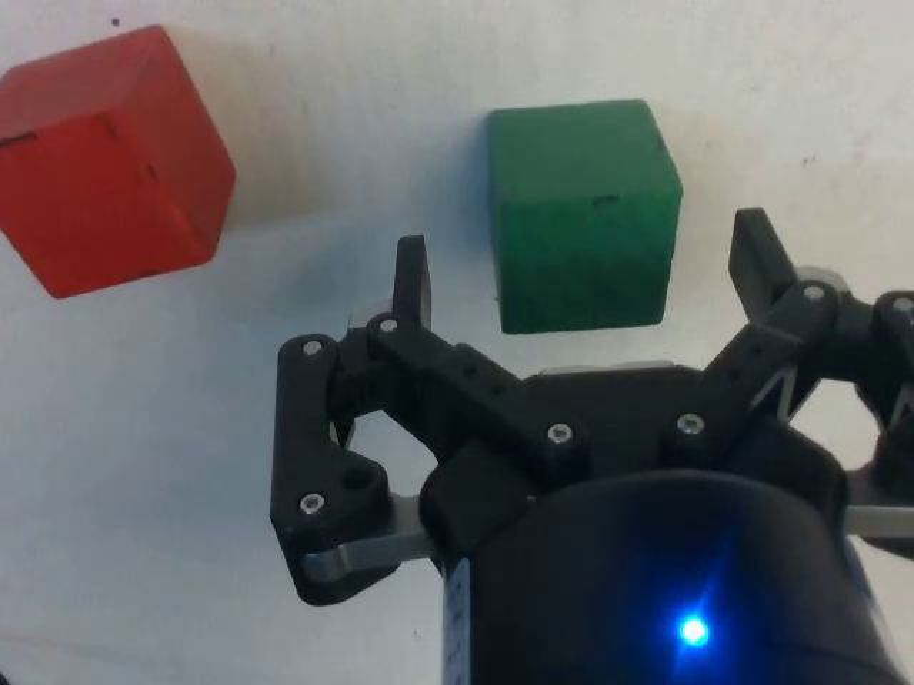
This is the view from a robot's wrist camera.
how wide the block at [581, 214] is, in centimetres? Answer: Just about 5.0 centimetres.
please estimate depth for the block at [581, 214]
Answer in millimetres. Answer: Around 233 millimetres.
